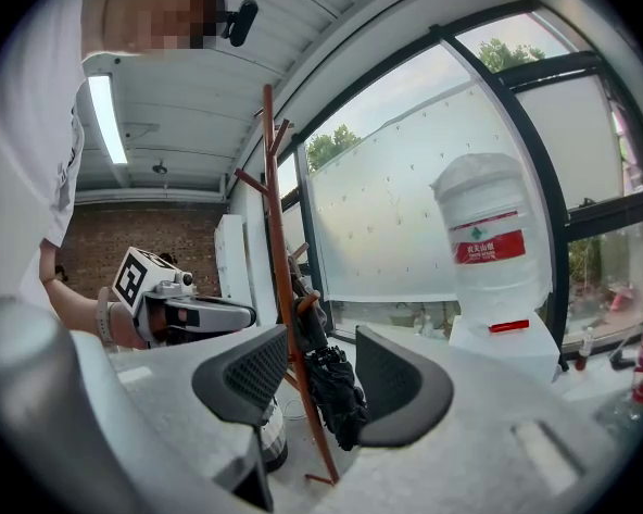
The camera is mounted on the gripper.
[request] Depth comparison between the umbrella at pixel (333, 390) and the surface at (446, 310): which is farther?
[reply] The surface at (446, 310)
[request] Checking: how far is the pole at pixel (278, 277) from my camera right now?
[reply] Around 35.4 cm
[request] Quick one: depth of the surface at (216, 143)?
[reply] Around 172.9 cm
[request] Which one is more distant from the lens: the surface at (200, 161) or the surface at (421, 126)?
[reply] The surface at (200, 161)
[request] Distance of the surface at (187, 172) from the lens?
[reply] Around 205.1 cm
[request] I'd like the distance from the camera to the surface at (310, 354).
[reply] Around 33.3 cm
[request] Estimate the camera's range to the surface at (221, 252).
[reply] Around 214.6 cm
